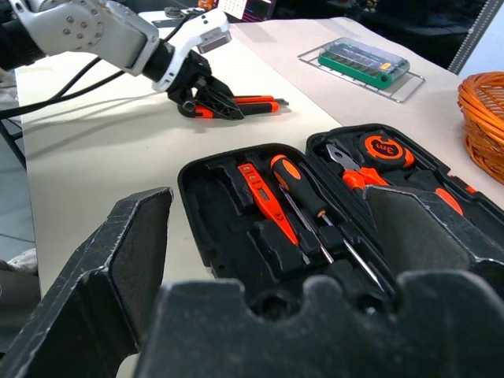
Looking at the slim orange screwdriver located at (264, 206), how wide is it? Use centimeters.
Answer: about 1.9 cm
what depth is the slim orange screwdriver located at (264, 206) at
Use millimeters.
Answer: about 277 mm
